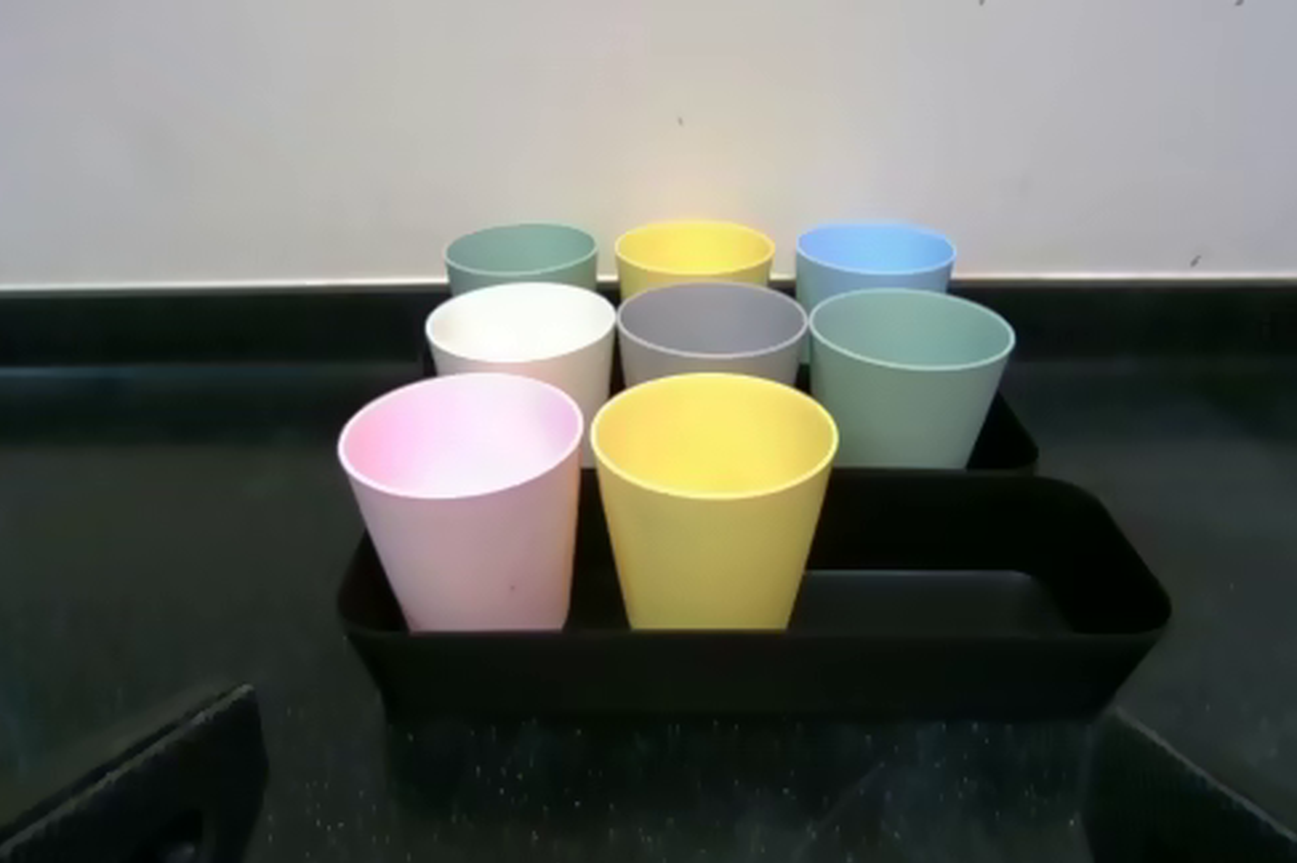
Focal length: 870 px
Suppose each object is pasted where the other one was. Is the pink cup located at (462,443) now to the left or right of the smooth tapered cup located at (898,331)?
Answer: Right.
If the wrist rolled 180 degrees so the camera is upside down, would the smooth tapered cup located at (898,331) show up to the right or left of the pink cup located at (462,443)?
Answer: Left.
